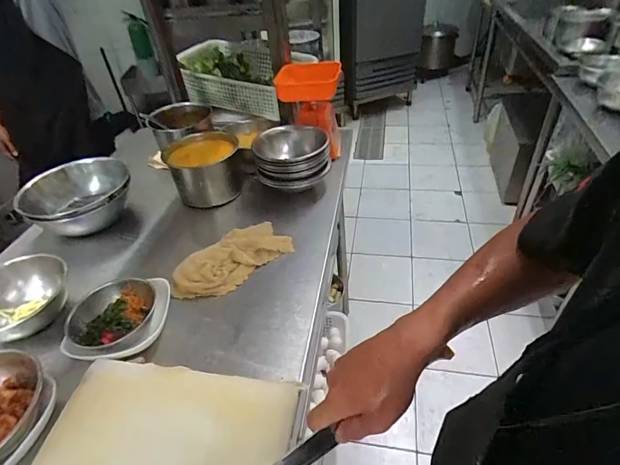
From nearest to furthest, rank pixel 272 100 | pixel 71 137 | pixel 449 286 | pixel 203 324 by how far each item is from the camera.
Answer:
pixel 449 286, pixel 203 324, pixel 272 100, pixel 71 137

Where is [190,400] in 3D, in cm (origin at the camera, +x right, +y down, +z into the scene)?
(-15.3, 21.5, 48.4)

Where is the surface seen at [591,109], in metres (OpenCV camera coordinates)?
(0.999, -0.436, 1.339)

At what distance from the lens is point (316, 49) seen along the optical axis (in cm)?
146.6

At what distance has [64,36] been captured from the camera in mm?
1201

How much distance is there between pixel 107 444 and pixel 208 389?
129 mm

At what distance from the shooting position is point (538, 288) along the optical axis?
1.255 feet

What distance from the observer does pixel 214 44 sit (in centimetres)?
124.0

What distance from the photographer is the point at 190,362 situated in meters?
0.580

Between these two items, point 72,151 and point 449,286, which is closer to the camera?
point 449,286

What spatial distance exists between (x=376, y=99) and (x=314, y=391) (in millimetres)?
2207

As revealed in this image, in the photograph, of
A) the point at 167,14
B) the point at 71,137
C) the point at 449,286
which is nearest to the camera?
the point at 449,286

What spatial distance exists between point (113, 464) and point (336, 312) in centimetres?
93.3

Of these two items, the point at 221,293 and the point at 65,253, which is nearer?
the point at 221,293

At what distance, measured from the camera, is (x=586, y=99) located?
1.343 metres

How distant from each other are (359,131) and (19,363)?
2596mm

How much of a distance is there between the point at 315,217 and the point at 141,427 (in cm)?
54.4

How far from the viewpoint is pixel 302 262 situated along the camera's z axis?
743 millimetres

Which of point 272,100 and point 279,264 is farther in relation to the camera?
point 272,100

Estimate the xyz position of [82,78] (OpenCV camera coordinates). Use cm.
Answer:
(-76.1, -51.7, 126.1)

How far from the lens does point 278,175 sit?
32.34 inches

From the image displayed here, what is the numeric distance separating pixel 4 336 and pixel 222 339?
342 millimetres

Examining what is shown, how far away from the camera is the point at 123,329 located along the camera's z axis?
0.600 m
